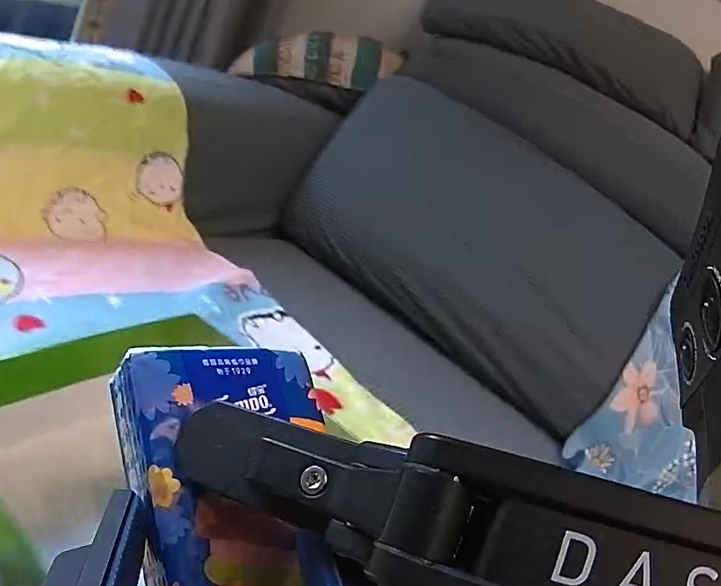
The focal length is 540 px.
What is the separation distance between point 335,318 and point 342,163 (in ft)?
0.981

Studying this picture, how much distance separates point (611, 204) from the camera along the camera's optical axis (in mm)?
789

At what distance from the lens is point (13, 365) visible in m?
0.236

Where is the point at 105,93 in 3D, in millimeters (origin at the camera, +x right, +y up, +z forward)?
(-284, 246, 553)

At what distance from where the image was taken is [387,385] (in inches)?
22.48

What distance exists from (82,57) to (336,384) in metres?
0.501

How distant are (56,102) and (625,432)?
792 millimetres

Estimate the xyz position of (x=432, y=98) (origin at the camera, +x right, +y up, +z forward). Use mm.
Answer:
(135, 327, 870)

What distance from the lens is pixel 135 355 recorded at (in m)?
0.116

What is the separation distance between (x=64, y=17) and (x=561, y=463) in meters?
1.419

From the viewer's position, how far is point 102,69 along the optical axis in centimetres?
56.8

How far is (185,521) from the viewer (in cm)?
9.9

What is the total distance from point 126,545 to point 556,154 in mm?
882

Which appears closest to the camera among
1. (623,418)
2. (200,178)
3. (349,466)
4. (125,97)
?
(349,466)

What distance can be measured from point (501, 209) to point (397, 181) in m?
0.161

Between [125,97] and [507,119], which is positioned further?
[507,119]

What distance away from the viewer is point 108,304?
44.0 centimetres

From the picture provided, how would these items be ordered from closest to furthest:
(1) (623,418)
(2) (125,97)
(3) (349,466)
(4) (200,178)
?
(3) (349,466), (2) (125,97), (1) (623,418), (4) (200,178)

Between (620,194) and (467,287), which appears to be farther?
(620,194)

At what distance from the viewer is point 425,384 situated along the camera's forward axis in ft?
2.041

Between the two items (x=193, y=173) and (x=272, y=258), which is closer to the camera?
(x=193, y=173)

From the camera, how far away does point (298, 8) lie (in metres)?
1.295

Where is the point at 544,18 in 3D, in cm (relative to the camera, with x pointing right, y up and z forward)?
(37.3, 51.3, 88.2)
